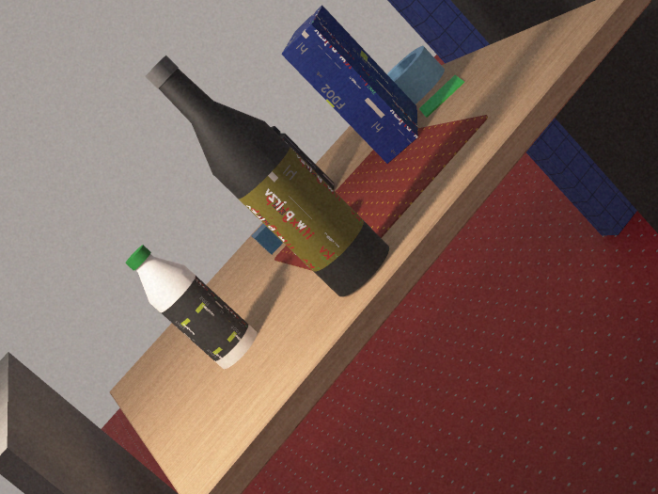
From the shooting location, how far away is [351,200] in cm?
124.6

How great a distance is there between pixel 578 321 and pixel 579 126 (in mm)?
654

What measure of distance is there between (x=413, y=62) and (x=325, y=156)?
30.7 cm

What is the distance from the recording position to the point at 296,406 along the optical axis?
879mm

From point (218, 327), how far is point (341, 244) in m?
0.231

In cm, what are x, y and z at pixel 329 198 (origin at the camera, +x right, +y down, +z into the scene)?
(0.0, -5.0, 93.4)

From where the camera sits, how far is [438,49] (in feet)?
7.613

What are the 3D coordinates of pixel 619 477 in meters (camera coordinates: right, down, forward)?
(0.558, 0.442, 1.752)

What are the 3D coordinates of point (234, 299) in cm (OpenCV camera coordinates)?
(-13.9, 7.7, 134.5)

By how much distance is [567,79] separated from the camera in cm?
97.8

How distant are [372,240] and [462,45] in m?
1.462

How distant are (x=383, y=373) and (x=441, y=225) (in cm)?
206.9

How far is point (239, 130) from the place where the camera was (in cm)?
90.3

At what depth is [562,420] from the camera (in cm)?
202.8

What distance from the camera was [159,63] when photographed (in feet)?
2.931

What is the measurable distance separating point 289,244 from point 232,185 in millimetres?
85

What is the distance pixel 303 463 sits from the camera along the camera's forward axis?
9.528ft

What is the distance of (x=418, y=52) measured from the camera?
1.413 meters
